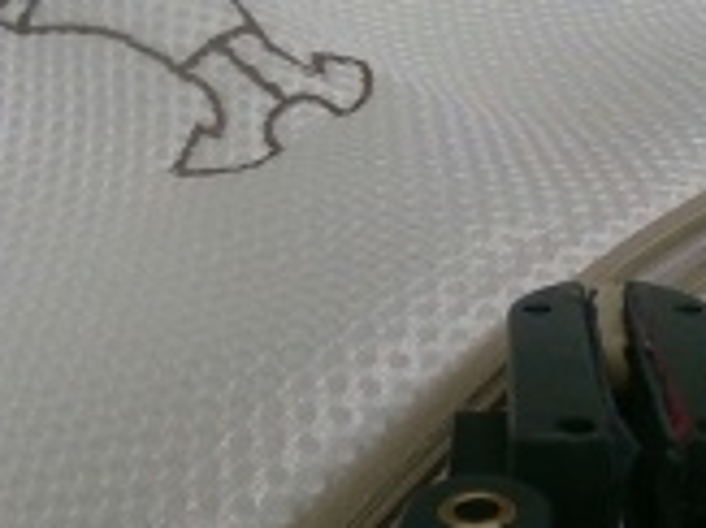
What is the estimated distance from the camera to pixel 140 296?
0.552 feet

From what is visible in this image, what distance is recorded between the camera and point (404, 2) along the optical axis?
0.766 feet

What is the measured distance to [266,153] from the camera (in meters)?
0.196

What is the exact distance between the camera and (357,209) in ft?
0.553

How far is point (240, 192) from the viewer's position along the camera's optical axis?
186mm

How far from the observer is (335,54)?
0.216 meters

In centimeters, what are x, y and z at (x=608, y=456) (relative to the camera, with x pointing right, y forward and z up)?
(2.1, 7.6, -1.6)

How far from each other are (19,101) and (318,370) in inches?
4.45

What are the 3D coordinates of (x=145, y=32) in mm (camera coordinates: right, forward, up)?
(-43, 213, 49)

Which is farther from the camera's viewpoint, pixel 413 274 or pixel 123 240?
pixel 123 240

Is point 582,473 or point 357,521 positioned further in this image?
point 357,521

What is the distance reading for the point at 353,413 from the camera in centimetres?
11.2

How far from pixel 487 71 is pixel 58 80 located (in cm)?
8.9

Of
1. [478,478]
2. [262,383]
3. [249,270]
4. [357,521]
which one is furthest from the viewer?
[249,270]

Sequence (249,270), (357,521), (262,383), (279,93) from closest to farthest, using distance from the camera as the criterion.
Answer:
(357,521) → (262,383) → (249,270) → (279,93)

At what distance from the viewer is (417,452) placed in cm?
10.7

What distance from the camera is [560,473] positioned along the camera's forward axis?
7.6 cm

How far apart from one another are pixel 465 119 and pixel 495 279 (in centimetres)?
6.8

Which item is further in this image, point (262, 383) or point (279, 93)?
point (279, 93)

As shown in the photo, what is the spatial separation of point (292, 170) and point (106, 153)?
38 mm

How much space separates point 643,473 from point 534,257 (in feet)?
0.188

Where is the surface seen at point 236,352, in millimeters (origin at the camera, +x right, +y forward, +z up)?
(-16, 138, -13)

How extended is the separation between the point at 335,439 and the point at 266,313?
3.9cm
